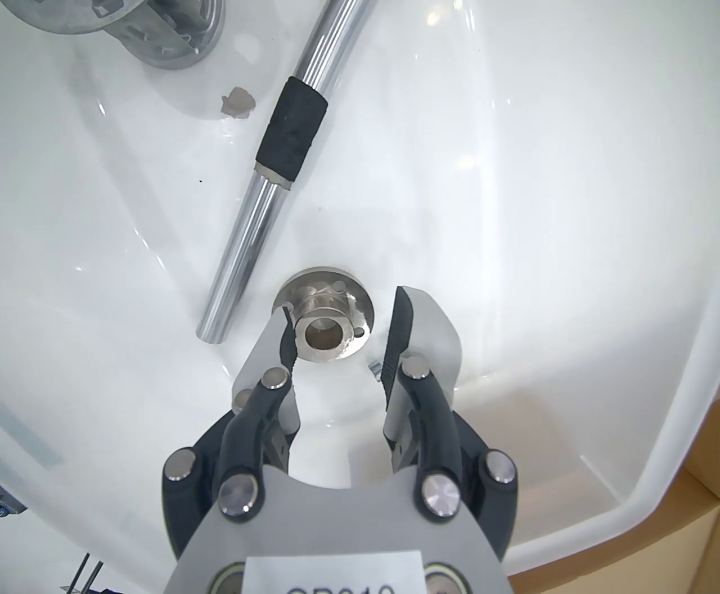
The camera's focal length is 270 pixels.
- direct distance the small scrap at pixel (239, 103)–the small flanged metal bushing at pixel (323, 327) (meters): 0.11
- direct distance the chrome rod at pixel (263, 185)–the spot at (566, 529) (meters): 0.21
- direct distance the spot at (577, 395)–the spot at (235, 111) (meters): 0.25
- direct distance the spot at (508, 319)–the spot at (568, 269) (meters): 0.05
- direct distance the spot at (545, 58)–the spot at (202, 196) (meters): 0.18
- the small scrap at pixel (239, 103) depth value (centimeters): 11
